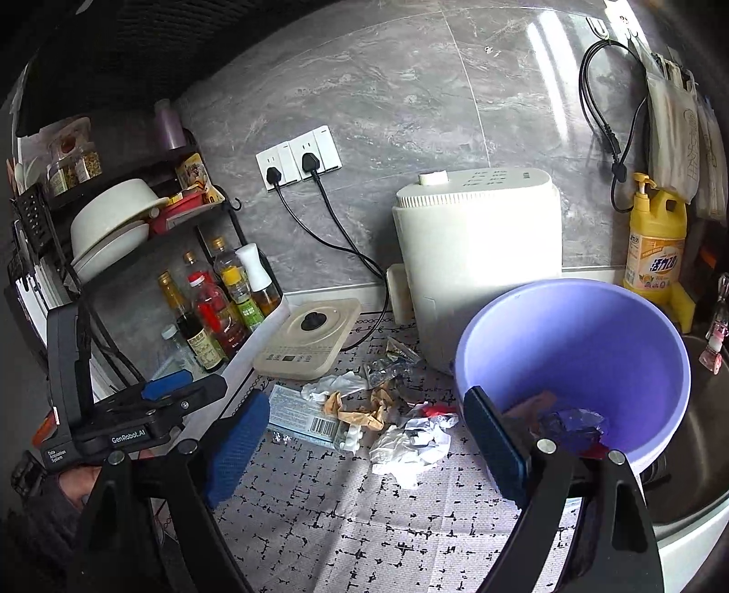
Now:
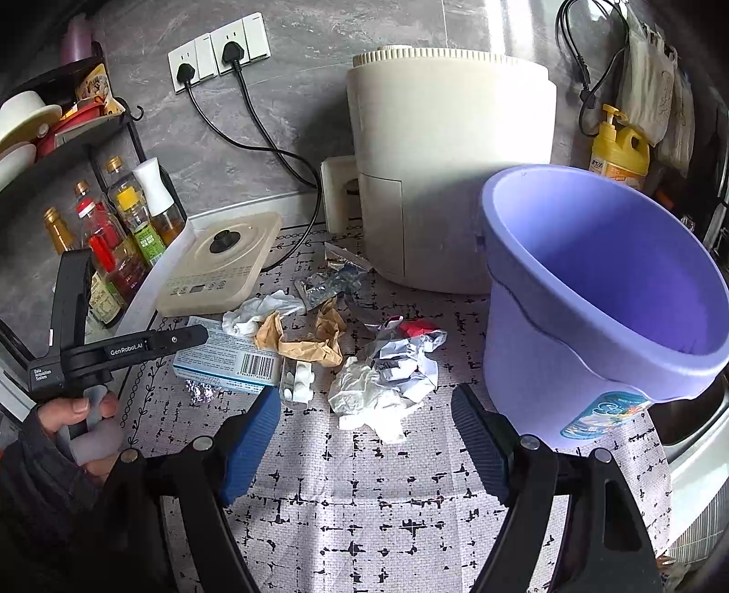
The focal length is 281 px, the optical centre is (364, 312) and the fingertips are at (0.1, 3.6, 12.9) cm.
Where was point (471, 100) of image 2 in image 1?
[480, 235]
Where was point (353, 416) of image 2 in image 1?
[382, 465]
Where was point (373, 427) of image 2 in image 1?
[395, 475]
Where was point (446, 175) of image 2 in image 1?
[466, 295]
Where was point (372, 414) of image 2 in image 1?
[395, 466]
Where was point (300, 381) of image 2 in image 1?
[350, 436]
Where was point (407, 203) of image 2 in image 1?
[440, 315]
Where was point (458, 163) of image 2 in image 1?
[474, 286]
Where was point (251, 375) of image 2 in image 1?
[317, 433]
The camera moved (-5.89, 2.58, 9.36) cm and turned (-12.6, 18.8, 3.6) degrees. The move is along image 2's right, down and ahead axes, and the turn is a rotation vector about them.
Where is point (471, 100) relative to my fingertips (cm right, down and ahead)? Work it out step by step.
Same point in image 1: (480, 235)
Lens distortion: too large to triangulate
Depth ≈ 15.4 cm
Right of the camera ≈ 8.0 cm
Down from the camera ≈ -15.9 cm
Offset = (right, down, depth) - fingertips = (8.0, -15.9, 15.4) - (0.1, 3.6, 12.9) = (7.9, -19.5, 2.5) cm
Would the fingertips close on that exact spot? no
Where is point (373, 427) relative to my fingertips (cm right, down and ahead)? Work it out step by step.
Same point in image 1: (395, 475)
Lens distortion: too large to triangulate
Depth ≈ 20.6 cm
Right of the camera ≈ 0.7 cm
Down from the camera ≈ 8.9 cm
Offset = (right, down, depth) - fingertips = (0.7, 8.9, 20.6) - (0.1, 3.6, 12.9) = (0.6, 5.3, 7.7) cm
Would the fingertips close on that exact spot? no
